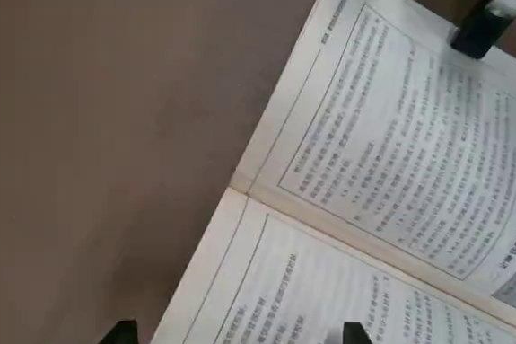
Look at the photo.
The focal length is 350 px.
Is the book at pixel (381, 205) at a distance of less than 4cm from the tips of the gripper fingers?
No.
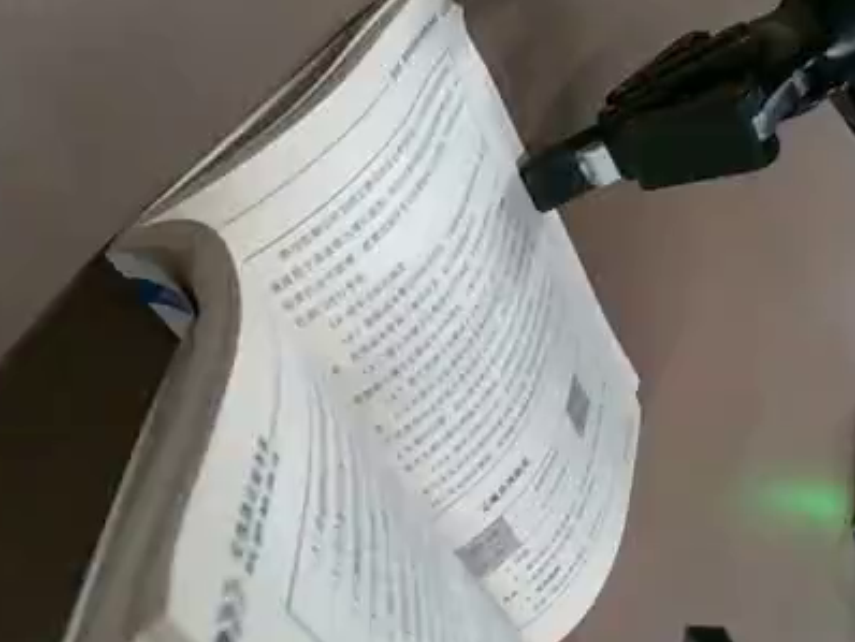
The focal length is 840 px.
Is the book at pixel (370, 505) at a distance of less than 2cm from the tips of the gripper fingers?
No.
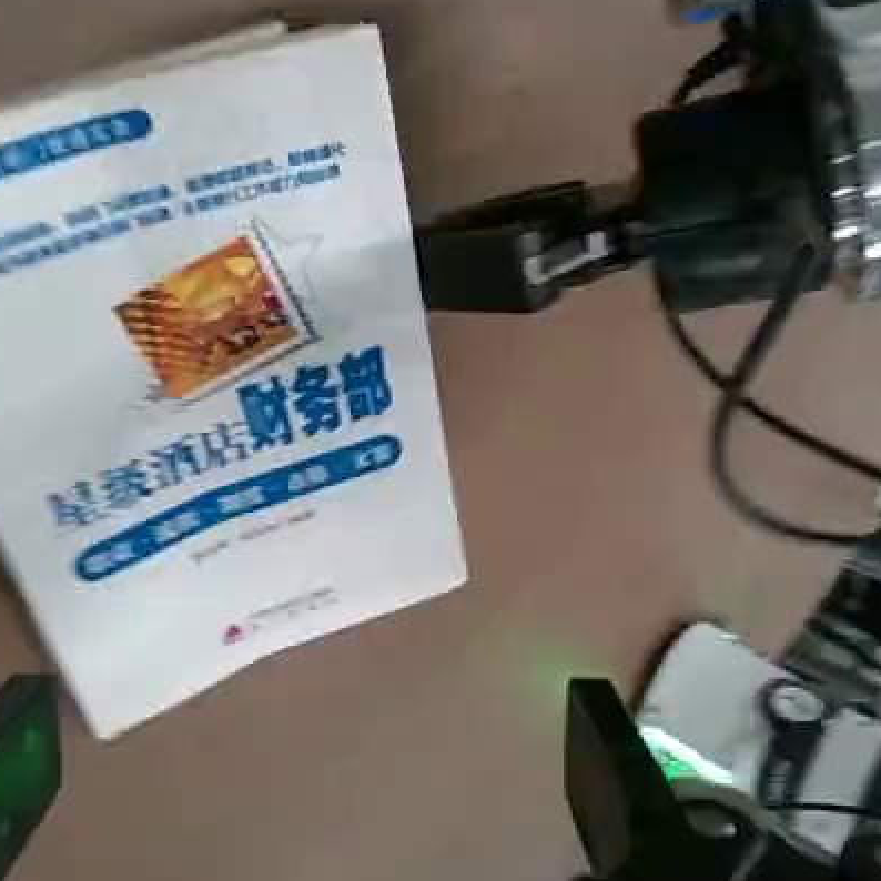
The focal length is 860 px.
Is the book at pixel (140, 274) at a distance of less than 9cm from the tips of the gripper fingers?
No.
